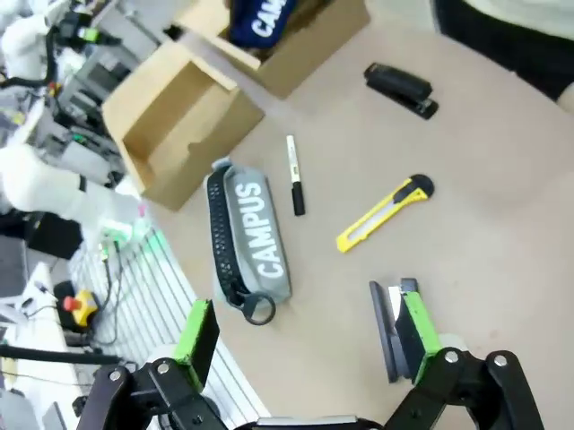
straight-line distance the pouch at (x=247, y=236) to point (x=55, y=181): 0.51 metres
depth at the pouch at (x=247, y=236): 0.44 metres
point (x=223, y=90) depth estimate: 0.62 metres
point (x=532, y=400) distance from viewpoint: 0.07 metres
